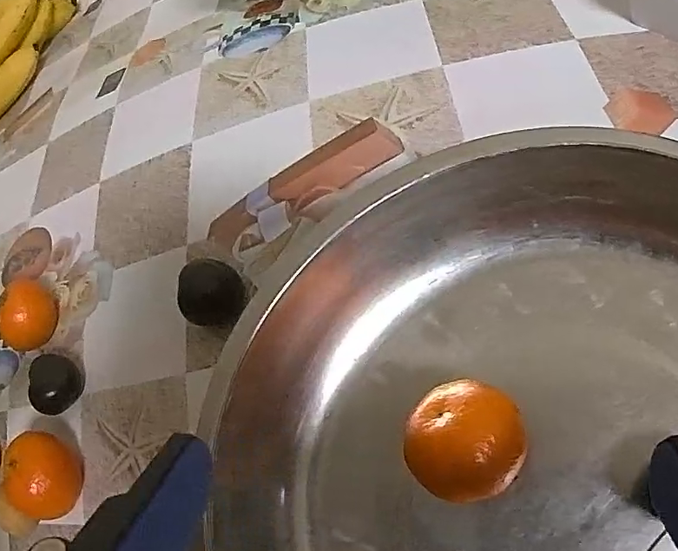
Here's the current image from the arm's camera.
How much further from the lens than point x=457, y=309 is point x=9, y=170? Approx. 16.2 centimetres
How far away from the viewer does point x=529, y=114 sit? Approx. 21.0 centimetres
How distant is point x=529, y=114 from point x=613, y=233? Approx. 7.0 centimetres
